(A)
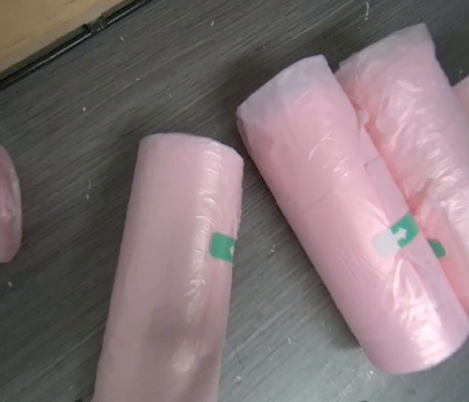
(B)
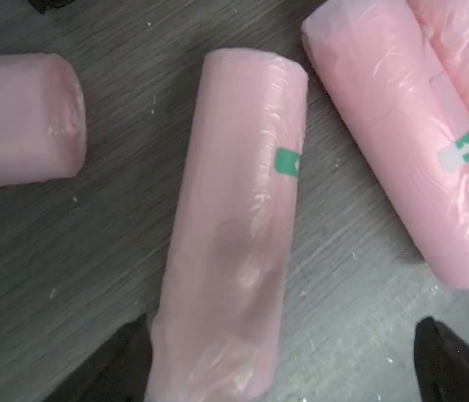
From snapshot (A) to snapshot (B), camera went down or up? Down.
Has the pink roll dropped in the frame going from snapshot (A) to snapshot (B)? No.
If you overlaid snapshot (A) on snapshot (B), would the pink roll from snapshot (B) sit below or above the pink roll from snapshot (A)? Above.
